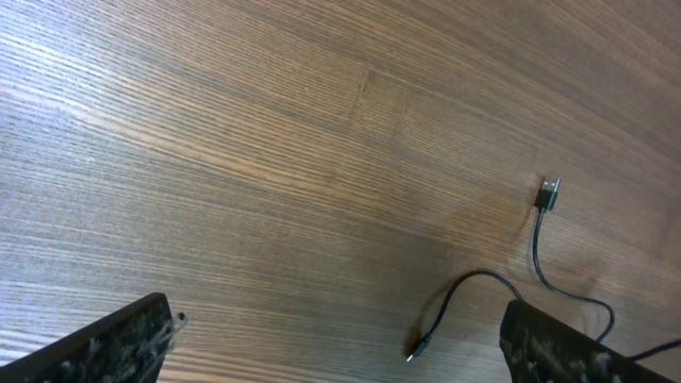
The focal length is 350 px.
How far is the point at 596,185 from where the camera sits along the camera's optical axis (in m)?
0.328

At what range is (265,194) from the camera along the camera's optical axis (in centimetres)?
23.2

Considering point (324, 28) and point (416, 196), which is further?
point (416, 196)

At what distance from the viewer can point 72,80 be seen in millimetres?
191

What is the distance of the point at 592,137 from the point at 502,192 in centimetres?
11.2

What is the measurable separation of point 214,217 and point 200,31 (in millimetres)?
115

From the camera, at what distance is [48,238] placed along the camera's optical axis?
196 mm

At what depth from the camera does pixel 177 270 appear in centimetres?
22.0

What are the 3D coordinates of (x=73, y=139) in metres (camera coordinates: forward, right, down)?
(0.195, -0.152, -0.030)

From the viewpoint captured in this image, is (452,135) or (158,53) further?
(452,135)

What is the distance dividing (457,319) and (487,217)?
91 mm

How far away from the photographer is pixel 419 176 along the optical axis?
267mm

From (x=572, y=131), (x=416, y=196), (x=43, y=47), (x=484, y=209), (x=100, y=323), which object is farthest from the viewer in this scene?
(x=572, y=131)

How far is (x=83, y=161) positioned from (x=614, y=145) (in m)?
0.434

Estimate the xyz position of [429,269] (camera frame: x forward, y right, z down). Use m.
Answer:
(0.280, 0.071, 0.063)

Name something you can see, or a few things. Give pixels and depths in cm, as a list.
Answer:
- plug [547, 194]: 30.6 cm

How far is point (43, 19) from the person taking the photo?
184 mm

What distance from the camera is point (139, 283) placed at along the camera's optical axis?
0.702 ft
